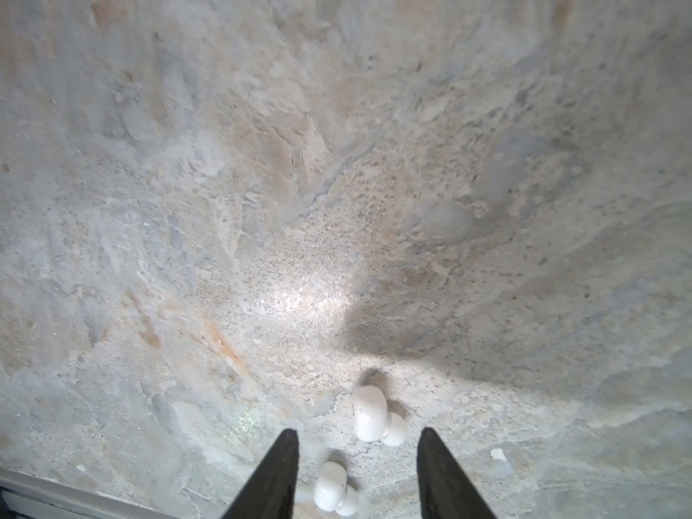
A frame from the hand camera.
- What depth does the camera see the table located at (357,180) at in metres? Reply in plain English.
- Roughly 0.100 metres.
- Say the depth of the surface at (477,354). I need it in metres. Reply in plain English.
- 0.106 metres or so.
- Estimate how far from the lens the surface at (58,24) is. I need it in metres. Reply in plain English.
- 0.113 metres.
- Where along the depth axis is the surface at (110,193), counting from the camera in metres? Reply in plain English.
- The depth is 0.128 metres.
- Estimate the camera's range to the surface at (267,400). I need it in metres. Reply in plain English.
- It's 0.139 metres away.
- Give the depth of the surface at (137,321) relative to the camera. I need it in metres. Reply in plain English.
- Roughly 0.146 metres from the viewpoint.
